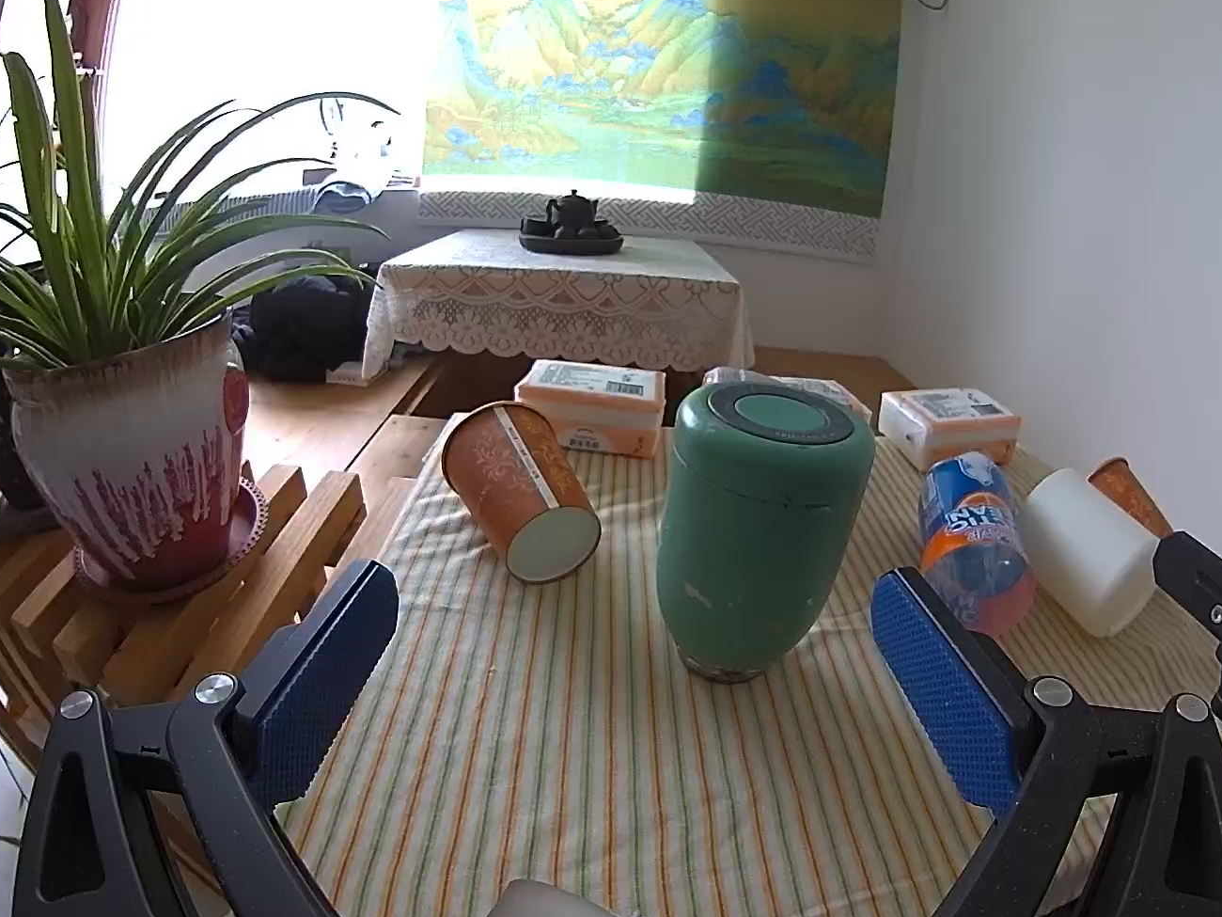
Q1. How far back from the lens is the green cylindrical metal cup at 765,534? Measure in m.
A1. approx. 0.19 m

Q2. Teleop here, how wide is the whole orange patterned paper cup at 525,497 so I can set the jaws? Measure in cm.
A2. approx. 6 cm

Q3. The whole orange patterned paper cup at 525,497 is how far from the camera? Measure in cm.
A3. approx. 27 cm

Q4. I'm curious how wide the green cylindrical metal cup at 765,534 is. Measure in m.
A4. approx. 0.07 m

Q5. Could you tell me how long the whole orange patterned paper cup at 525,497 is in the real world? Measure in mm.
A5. approx. 105 mm

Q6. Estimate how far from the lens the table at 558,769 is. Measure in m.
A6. approx. 0.19 m

